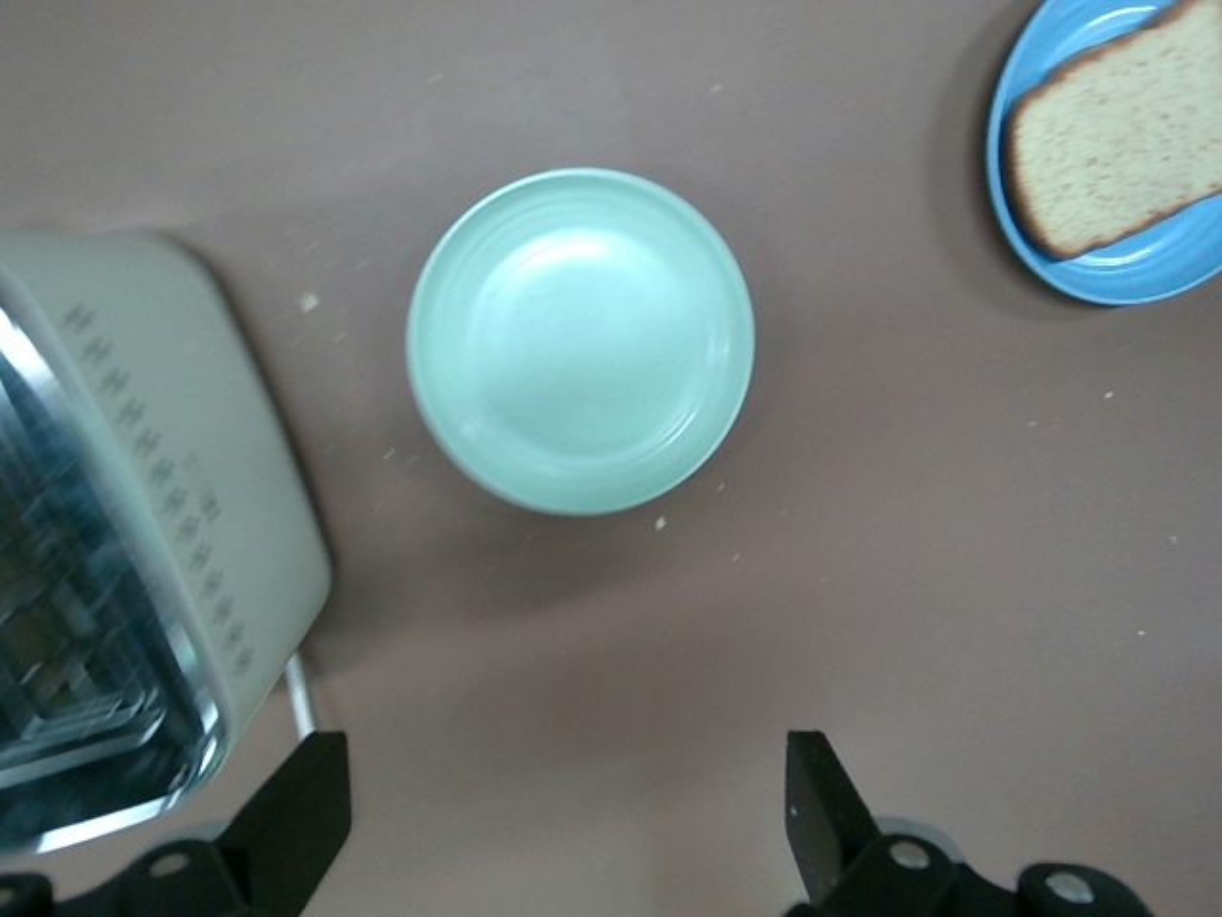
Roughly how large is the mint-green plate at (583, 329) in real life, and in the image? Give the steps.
Real size ≈ 20.1 cm
Opposite edges: (407, 341), (753, 341)
Size in pixels = 753 - 407 = 346 px
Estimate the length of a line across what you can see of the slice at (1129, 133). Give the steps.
Real size ≈ 10.9 cm
Opposite edges: (1089, 50), (1170, 215)
Size in pixels = √((1170 - 1089)² + (215 - 50)²) = 184 px
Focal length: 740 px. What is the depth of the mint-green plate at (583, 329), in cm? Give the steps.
Distance from the camera = focal length × real size / size in pixels = 740 × 20.1 / 346 = 43.0 cm
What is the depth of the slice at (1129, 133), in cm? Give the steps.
Distance from the camera = focal length × real size / size in pixels = 740 × 10.9 / 184 = 43.8 cm
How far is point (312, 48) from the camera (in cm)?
39.3
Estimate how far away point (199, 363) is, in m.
0.36
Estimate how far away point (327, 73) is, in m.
0.40
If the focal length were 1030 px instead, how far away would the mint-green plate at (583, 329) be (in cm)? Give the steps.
Distance from the camera = focal length × real size / size in pixels = 1030 × 20.1 / 346 = 59.8 cm
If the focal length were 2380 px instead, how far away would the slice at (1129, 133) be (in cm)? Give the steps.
Distance from the camera = focal length × real size / size in pixels = 2380 × 10.9 / 184 = 141.0 cm
